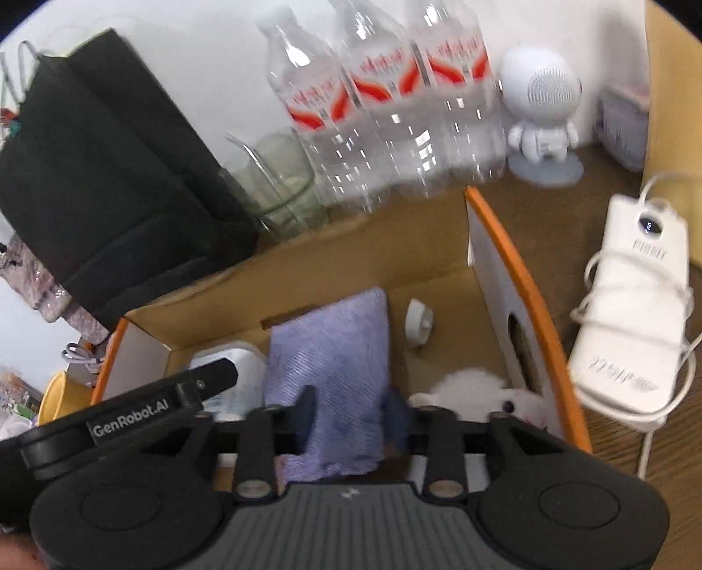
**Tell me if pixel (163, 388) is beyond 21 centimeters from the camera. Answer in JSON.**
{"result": false}

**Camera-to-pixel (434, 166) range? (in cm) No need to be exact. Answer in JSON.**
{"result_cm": 31}

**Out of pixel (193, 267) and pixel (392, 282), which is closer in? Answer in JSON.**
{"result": "pixel (392, 282)"}

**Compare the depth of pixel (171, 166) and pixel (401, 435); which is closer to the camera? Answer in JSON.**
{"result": "pixel (401, 435)"}

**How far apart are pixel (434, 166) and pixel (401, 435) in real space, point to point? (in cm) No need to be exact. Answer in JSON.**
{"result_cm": 29}

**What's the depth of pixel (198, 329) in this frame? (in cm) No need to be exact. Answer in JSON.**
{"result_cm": 29}

